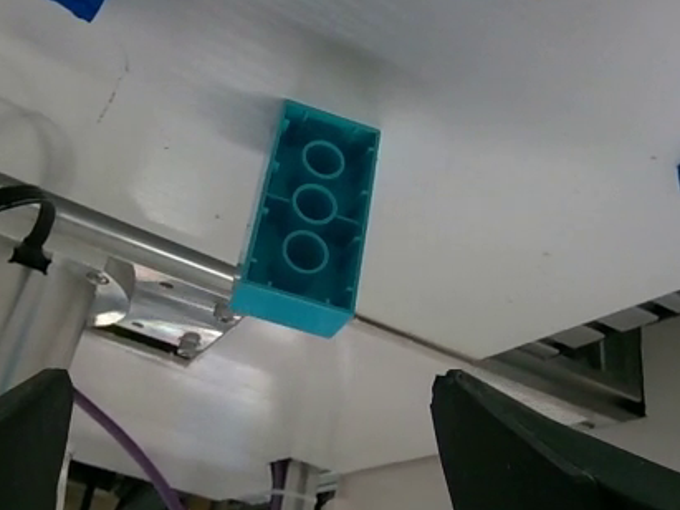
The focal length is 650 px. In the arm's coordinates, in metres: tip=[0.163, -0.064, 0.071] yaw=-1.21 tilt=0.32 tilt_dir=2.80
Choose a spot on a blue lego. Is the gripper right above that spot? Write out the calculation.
Blue lego: pixel (300, 272)
Going straight down, the gripper lands at: (313, 90)
Offset right in the image ≈ 0.005 m
Offset up in the image ≈ -0.012 m
Image right, in the arm's axes = (cos(yaw), sin(yaw)) = (cos(-1.21), sin(-1.21)) = (0.353, -0.936)
Image up, in the arm's axes = (-sin(yaw), cos(yaw)) = (0.936, 0.353)
Move = offset right · image right + offset up · image up = 0.005 · (0.353, -0.936) + (-0.012) · (0.936, 0.353) = (-0.009, -0.009) m
New position = tip + move = (0.163, -0.064) + (-0.009, -0.009) = (0.154, -0.073) m
Length of the move = √((-0.009)² + (-0.009)²) = 0.013 m
Lined up (within 0.02 m)? 0.013 < 0.02, so yes
